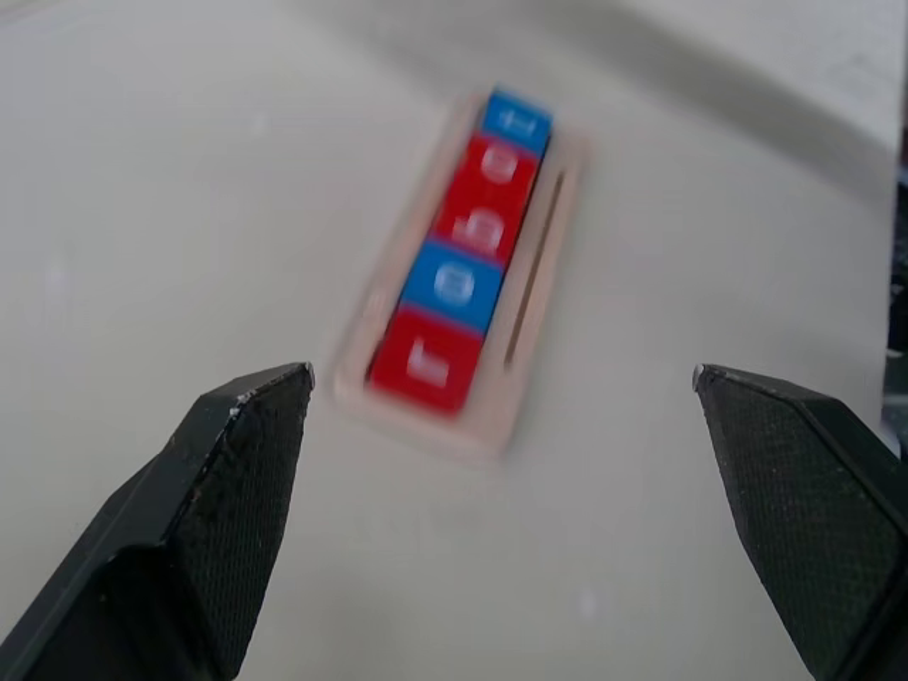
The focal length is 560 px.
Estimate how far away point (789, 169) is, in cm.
28.6
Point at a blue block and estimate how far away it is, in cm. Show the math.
Position in the image: (451, 284)
Edge pixels: (412, 269), (496, 301)
Apparent size = √((496 − 412)² + (301 − 269)²) = 90 px
Physical size ≈ 3.0 cm
Distance from the camera = focal length × physical size / apparent size = 560 × 3.0 / 90 = 18.7 cm
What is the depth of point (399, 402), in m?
0.17
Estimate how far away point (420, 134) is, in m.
0.23
